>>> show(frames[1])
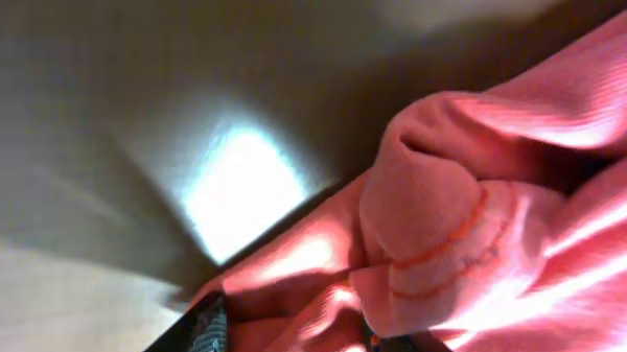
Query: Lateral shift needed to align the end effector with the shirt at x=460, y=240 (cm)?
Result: About 3.3cm right.
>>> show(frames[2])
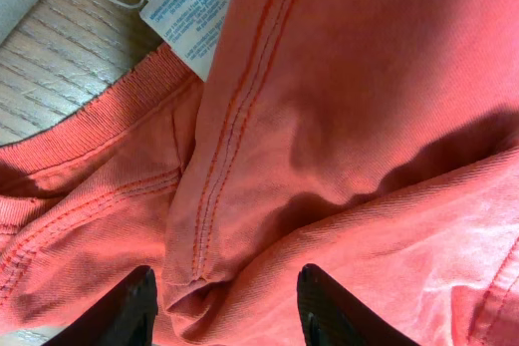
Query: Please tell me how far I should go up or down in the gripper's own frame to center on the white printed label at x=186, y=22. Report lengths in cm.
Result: That's 6.8cm up, gripper frame.
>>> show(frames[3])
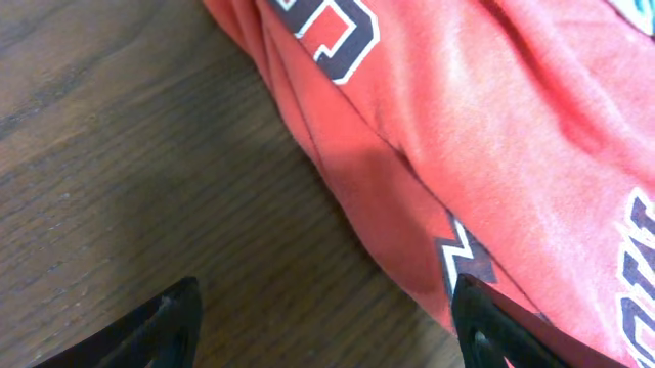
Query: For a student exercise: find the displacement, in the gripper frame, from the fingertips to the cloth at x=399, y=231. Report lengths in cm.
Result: 2.5cm right, 1.1cm up and 2.2cm forward to get there.
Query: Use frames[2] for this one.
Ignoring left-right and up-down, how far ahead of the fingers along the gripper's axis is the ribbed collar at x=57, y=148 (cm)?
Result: 3.7cm or so.
